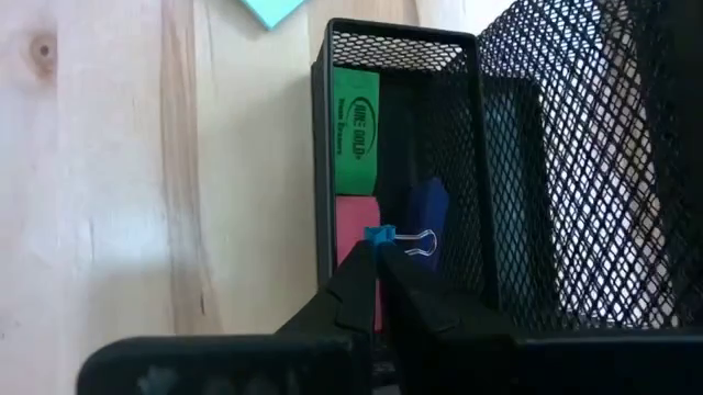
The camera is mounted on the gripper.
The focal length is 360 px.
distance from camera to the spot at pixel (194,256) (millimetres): 127
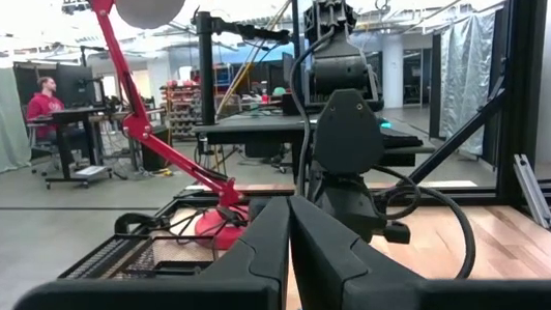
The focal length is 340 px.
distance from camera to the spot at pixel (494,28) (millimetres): 3371
